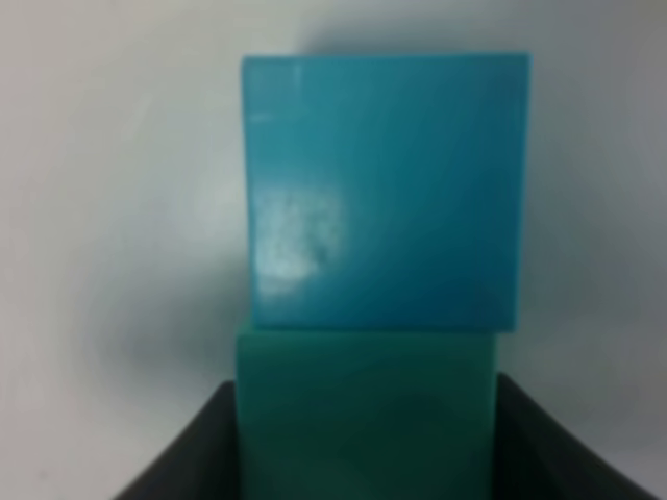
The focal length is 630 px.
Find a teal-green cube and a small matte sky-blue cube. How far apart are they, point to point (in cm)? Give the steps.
Teal-green cube: at (350, 416), depth ≈ 10.6 cm
Small matte sky-blue cube: at (386, 160), depth ≈ 9.9 cm
Difference in the image plane ≈ 4.2 cm
Depth difference = 10.6 − 9.9 = 0.7 cm
Total distance = √(difference in the image plane² + depth difference²) = √(4.2² + 0.7²) = 4.3 cm
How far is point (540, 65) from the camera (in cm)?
12.6
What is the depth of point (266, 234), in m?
0.103
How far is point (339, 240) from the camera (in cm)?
10.1
